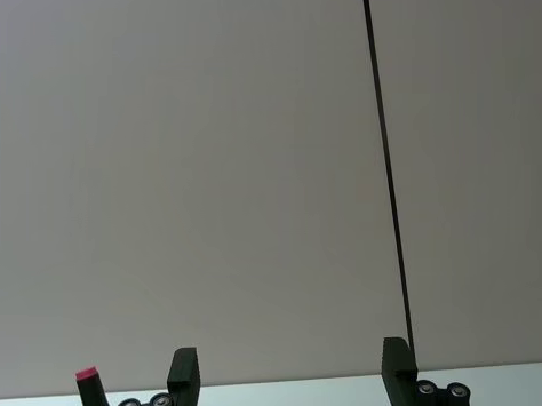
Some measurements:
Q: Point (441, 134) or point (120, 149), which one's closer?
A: point (441, 134)
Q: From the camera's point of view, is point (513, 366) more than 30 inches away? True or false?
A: false
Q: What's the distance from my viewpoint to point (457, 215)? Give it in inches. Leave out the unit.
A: 14.5
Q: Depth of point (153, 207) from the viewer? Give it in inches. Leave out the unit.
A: 16.3
